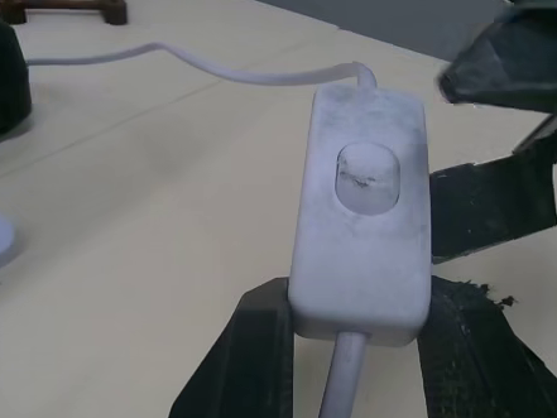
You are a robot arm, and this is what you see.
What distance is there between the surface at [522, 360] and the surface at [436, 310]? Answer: 0.7 inches.
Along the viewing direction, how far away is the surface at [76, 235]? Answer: 10.5 inches.
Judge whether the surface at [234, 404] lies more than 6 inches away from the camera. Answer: No.
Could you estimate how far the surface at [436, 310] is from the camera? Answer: 3.2 inches.
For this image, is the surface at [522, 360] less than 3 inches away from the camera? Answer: Yes.
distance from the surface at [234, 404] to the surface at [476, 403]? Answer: 1.2 inches.
